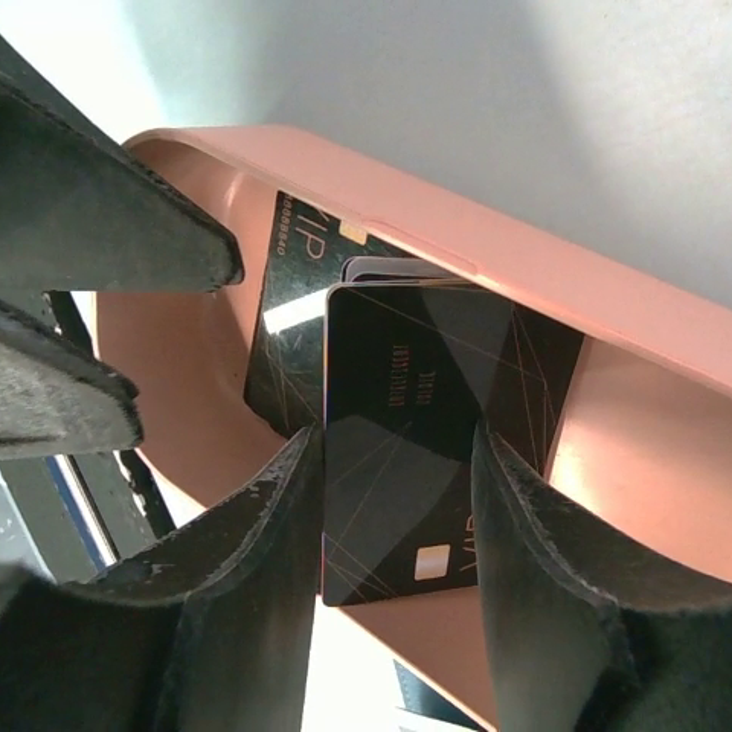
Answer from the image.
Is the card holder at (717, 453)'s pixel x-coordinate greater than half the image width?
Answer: yes
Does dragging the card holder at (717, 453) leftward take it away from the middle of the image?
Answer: no
